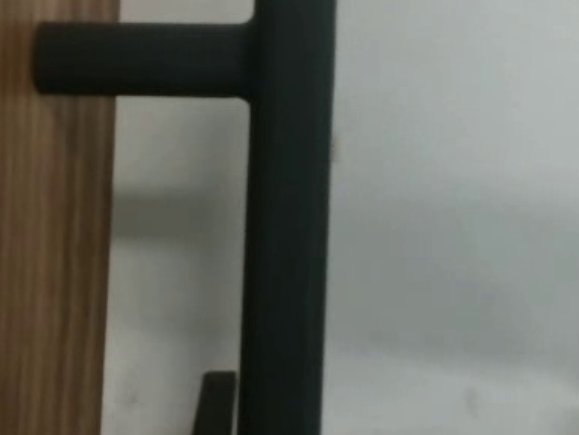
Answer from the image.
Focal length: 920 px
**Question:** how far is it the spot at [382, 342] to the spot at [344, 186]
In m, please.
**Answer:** 0.042 m

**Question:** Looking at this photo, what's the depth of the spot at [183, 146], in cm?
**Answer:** 24.4 cm

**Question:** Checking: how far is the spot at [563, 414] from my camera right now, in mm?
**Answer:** 230 mm

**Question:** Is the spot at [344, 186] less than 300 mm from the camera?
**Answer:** yes

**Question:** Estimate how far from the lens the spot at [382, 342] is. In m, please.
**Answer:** 0.236 m

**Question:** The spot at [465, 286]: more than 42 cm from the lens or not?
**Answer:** no

